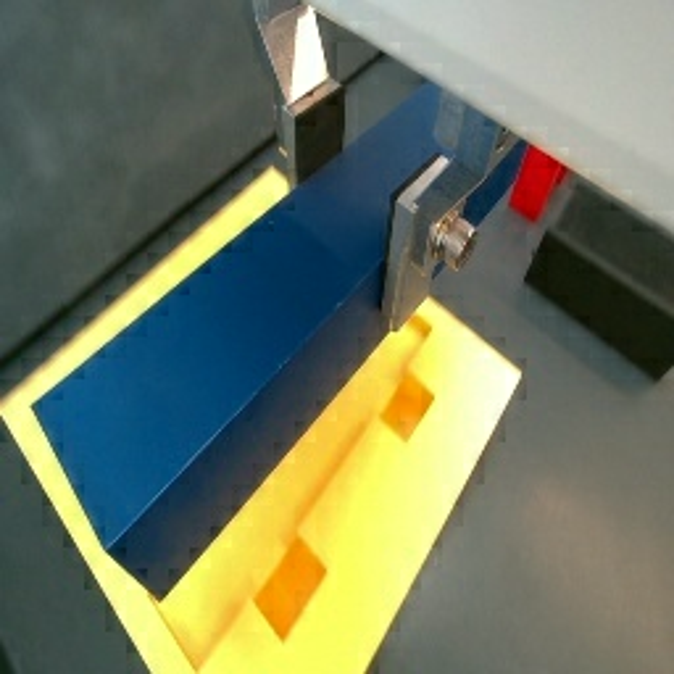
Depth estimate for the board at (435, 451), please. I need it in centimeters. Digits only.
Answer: 23.8
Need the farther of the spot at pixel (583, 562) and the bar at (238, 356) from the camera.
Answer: spot at pixel (583, 562)
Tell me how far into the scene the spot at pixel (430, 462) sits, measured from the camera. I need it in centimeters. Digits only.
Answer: 23.6
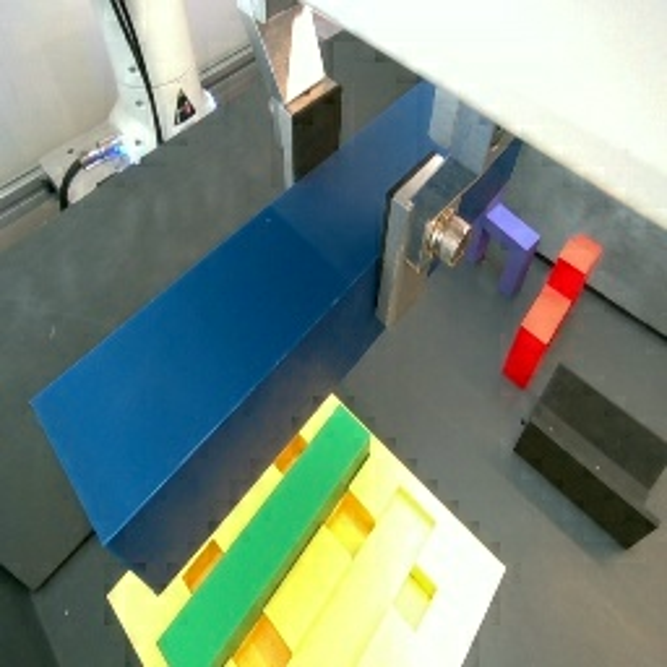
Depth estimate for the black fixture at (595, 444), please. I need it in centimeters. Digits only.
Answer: 43.2
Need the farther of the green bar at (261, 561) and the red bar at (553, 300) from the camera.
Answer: red bar
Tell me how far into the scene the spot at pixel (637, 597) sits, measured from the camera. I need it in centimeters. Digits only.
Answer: 36.8
